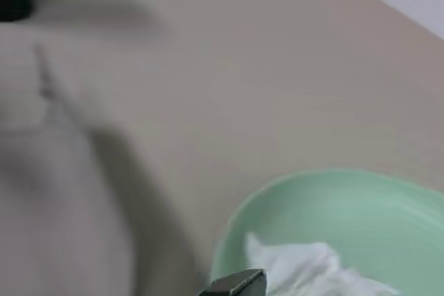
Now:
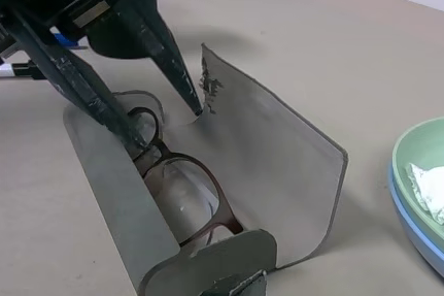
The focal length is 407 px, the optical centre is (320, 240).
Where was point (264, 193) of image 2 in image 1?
[90, 238]
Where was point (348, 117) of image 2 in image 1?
[234, 139]
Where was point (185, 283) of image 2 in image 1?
out of view
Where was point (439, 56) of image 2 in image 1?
[368, 70]
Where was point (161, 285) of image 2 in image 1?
out of view
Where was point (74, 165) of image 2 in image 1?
out of view
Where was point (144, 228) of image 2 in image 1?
out of view
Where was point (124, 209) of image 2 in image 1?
out of view
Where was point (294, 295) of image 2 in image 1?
out of view
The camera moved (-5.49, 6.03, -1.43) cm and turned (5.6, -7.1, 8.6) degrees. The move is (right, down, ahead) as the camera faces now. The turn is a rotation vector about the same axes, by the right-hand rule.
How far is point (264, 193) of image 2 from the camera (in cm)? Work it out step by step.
Match in image 1: (90, 238)
Lens distortion: small
Corrected for the turn = (90, 238) rotated by (-5.6, 7.1, -8.6) degrees = (156, 306)
Disparity in y = 306 - 193 = 113 px
Pixels from centre = 306 - 240 = 66 px
Depth = (focal length * move down - pixels from centre * move ahead) / disparity = (407 * 6.03 - 66 * (-1.43)) / 113 = (2454.21 - (-94.38)) / 113 = 2548.59 / 113 = 22.6 cm
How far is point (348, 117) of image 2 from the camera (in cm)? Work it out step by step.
Match in image 1: (234, 139)
Lens distortion: small
Corrected for the turn = (234, 139) rotated by (-5.6, 7.1, -8.6) degrees = (276, 191)
Disparity in y = 191 - 117 = 74 px
Pixels from centre = 191 - 240 = -49 px
Depth = (focal length * move down - pixels from centre * move ahead) / disparity = (407 * 6.03 - (-49) * (-1.43)) / 74 = (2454.21 - 70.07) / 74 = 2384.14 / 74 = 32.2 cm
